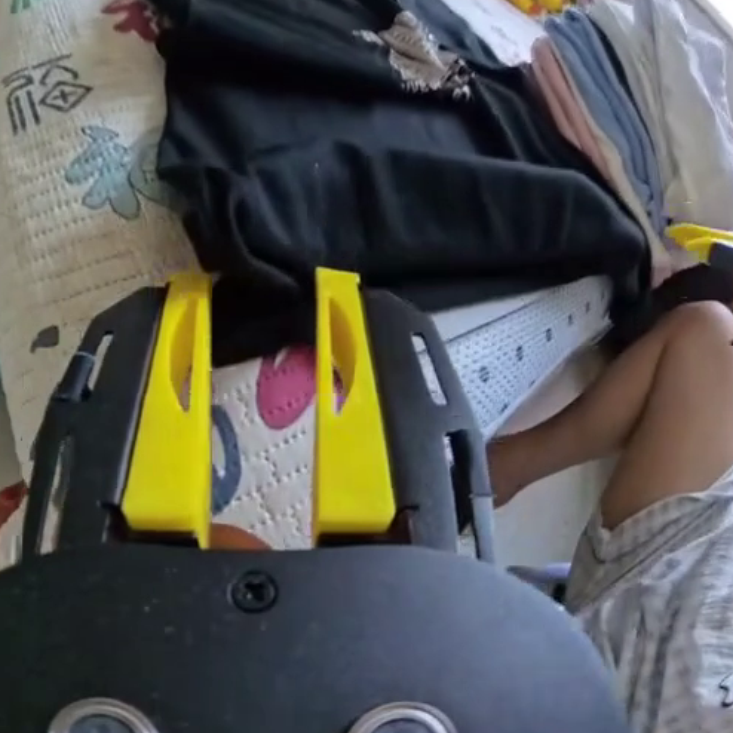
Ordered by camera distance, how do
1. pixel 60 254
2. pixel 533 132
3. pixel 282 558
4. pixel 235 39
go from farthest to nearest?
1. pixel 533 132
2. pixel 235 39
3. pixel 60 254
4. pixel 282 558

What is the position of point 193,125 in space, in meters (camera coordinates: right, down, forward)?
(-0.098, -0.140, 0.200)

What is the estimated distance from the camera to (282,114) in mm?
235

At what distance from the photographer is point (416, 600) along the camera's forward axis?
0.055 m

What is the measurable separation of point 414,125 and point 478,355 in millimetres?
196

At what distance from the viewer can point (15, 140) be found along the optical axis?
0.537ft

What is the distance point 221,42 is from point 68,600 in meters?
0.289

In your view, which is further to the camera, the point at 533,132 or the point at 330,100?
the point at 533,132

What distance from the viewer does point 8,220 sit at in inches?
6.19

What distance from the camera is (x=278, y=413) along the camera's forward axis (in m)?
0.181

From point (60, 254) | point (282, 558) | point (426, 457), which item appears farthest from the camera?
point (60, 254)

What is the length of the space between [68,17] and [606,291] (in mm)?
586

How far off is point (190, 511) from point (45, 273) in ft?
0.545

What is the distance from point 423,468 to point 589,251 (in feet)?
1.049

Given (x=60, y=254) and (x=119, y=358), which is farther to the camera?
(x=60, y=254)

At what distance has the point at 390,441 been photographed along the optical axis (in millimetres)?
80

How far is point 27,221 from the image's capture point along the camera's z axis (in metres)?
0.157

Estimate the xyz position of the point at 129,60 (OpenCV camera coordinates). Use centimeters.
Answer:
(-16.1, -21.3, 20.4)

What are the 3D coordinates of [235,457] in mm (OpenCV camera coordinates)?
(-52, 39, 167)

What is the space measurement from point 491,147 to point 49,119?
38.3 centimetres

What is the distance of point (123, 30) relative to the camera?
210 millimetres

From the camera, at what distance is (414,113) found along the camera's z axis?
0.317m

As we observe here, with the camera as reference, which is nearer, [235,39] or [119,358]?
[119,358]
